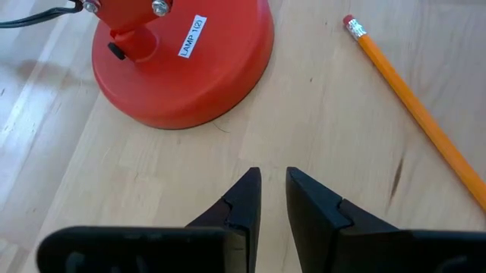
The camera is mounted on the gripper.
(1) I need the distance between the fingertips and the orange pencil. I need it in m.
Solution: 0.111 m
